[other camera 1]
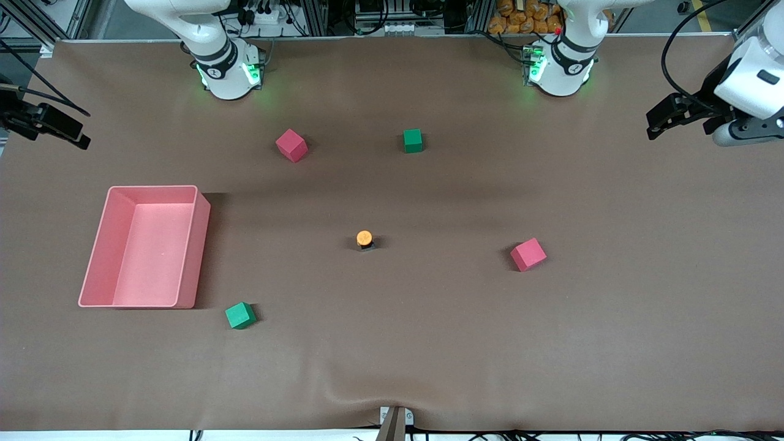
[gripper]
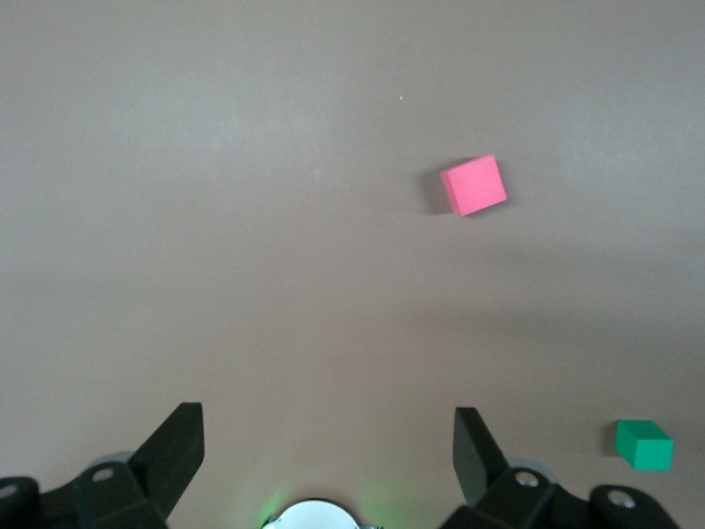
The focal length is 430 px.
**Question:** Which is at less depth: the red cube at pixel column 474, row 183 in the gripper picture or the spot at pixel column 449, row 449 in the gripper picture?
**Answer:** The red cube at pixel column 474, row 183 in the gripper picture

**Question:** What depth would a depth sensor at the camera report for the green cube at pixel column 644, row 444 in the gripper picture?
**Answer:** 59.9 centimetres

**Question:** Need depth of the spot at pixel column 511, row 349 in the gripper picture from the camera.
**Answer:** 62.9 centimetres

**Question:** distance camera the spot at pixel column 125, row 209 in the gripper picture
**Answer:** 61.7 centimetres

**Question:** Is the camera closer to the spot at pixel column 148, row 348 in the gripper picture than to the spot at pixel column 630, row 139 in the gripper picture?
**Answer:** No

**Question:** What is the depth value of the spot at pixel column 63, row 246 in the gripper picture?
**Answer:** 63.4 centimetres

